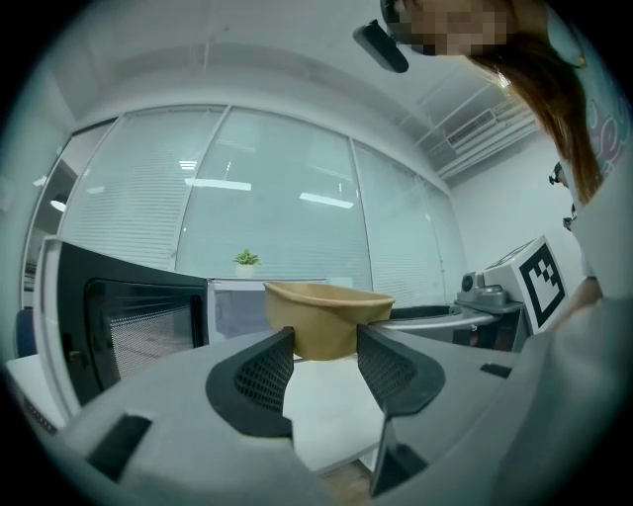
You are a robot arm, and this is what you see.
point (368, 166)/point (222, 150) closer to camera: point (222, 150)
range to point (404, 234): 1168 mm
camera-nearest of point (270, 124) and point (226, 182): point (226, 182)
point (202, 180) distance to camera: 623 mm
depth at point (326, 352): 105 mm
